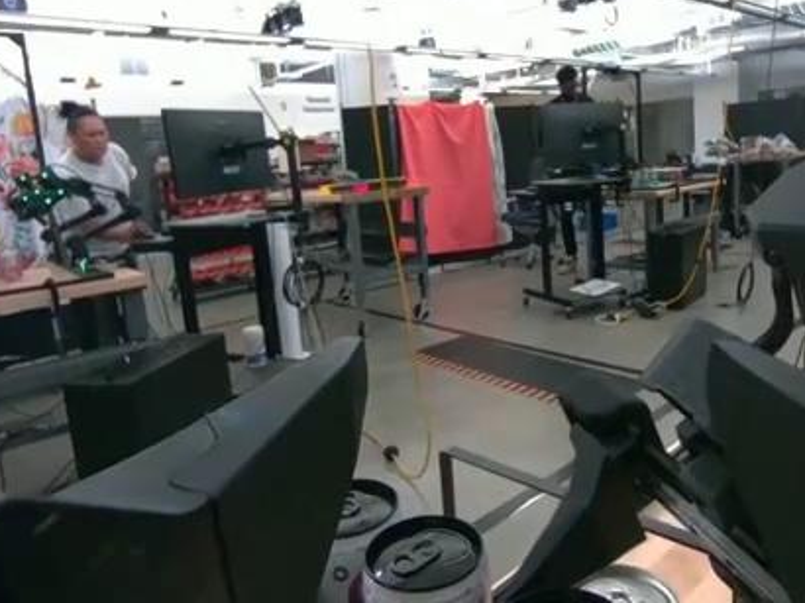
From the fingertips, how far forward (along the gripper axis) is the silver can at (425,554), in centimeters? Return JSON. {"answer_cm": 13}
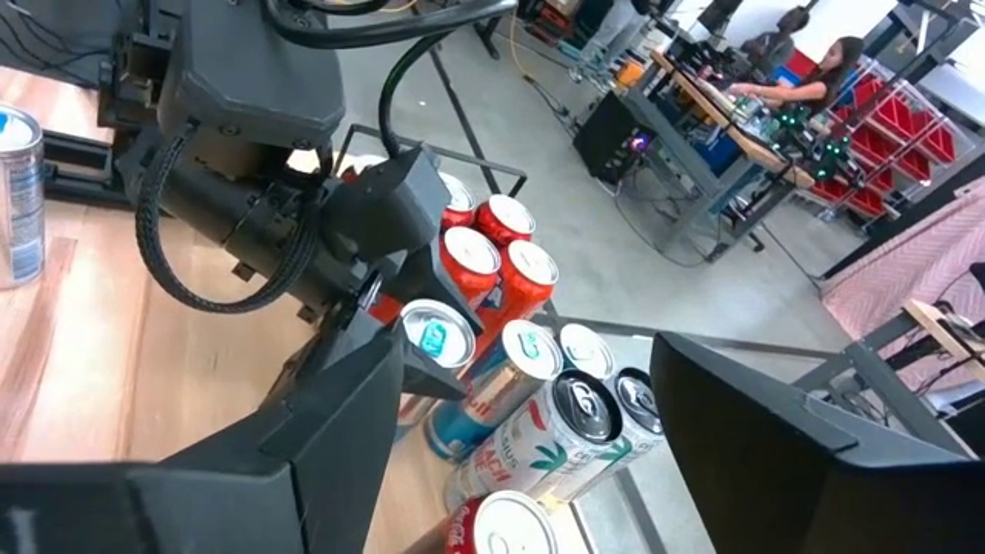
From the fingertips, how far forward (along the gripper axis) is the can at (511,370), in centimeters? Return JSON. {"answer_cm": 21}
